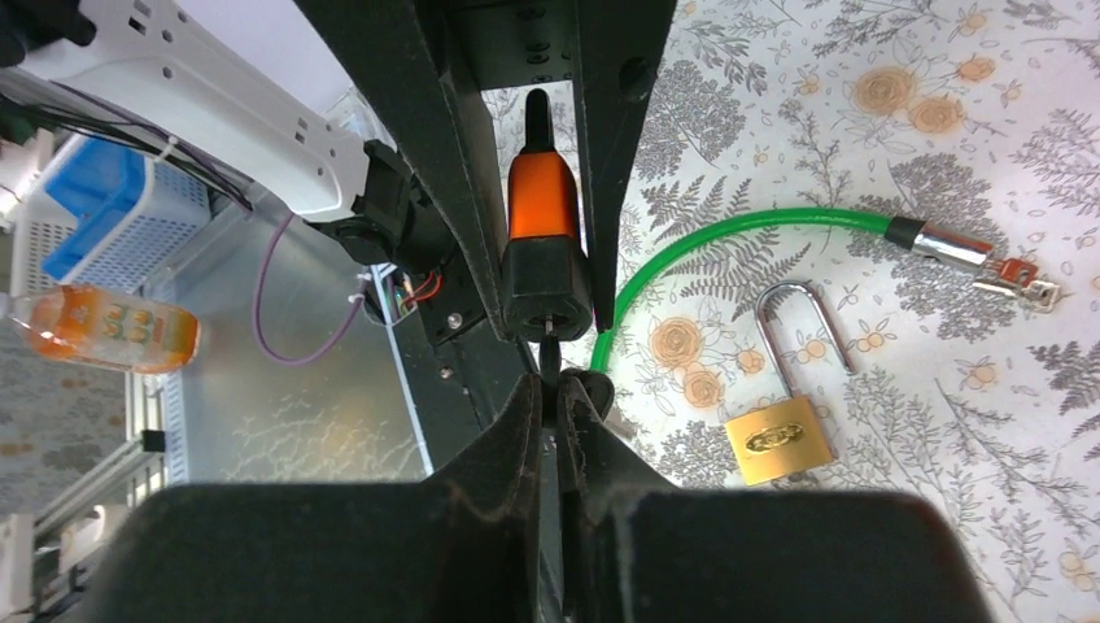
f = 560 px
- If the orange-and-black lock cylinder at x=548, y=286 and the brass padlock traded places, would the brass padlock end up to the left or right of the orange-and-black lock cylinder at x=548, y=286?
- left
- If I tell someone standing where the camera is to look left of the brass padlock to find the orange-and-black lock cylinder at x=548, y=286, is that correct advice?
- yes
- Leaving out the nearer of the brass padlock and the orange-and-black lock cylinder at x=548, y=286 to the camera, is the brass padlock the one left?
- yes
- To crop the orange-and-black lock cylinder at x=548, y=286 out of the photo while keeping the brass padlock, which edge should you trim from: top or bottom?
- top
